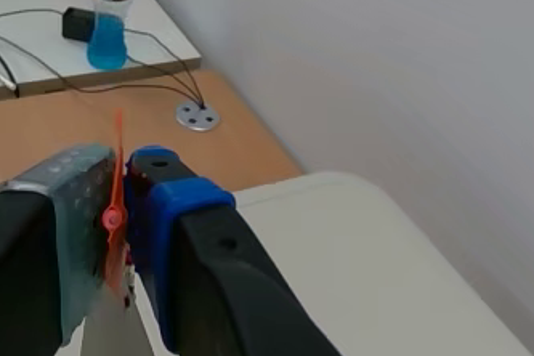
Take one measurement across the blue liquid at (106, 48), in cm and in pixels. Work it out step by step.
True size ≈ 9.2 cm
Opposite edges: (106, 15), (106, 69)
Size in pixels = 69 − 15 = 54 px
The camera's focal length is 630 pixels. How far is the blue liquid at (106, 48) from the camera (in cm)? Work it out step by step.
Distance from the camera = focal length × true size ÷ size in pixels = 630 × 9.2 ÷ 54 = 107.3 cm
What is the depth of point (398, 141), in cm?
78.2
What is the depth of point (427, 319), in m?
0.536
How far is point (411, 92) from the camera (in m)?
0.745
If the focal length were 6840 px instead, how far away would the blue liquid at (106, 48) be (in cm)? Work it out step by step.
Distance from the camera = focal length × true size ÷ size in pixels = 6840 × 9.2 ÷ 54 = 1165.3 cm
